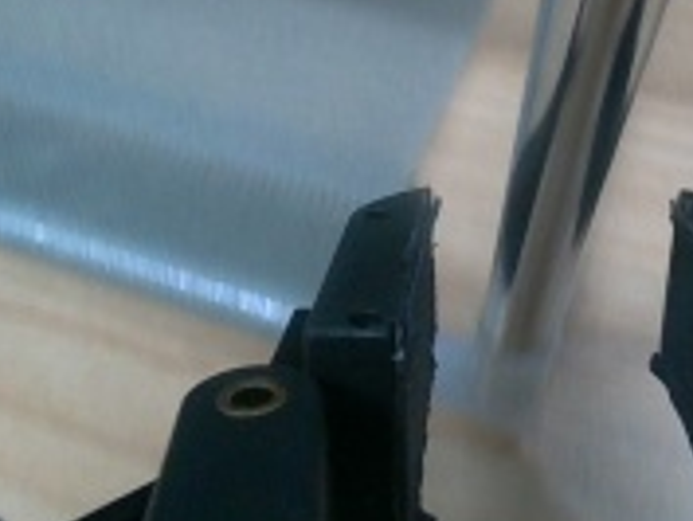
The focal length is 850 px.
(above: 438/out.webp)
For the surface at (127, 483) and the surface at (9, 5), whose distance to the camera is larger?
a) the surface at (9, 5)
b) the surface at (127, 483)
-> a)
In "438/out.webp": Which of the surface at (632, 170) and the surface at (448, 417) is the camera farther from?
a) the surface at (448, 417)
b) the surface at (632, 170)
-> b)
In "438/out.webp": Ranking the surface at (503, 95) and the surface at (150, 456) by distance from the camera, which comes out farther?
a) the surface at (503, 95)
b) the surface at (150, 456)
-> a)
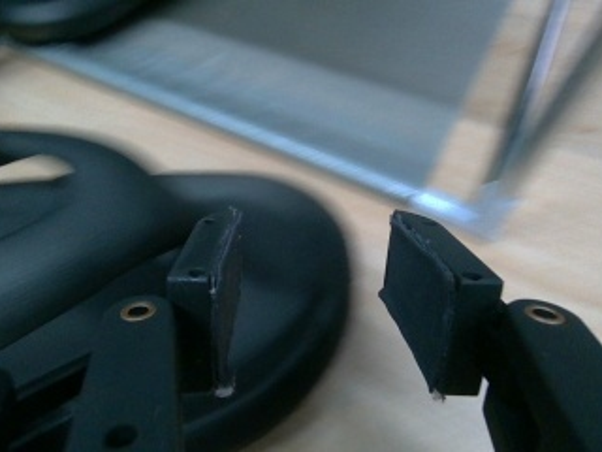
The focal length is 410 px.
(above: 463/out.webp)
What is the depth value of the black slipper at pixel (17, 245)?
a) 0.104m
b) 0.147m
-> a)
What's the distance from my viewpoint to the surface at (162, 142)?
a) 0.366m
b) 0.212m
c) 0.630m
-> b)
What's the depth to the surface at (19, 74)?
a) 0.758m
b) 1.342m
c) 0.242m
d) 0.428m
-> c)
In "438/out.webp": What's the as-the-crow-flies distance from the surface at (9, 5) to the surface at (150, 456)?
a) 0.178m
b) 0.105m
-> b)
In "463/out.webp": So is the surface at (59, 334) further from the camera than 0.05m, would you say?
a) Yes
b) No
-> a)
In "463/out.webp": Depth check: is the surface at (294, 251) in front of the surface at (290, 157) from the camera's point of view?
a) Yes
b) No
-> a)
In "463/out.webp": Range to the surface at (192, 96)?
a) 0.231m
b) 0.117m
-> a)
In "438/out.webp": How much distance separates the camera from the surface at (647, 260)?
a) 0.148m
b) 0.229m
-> a)
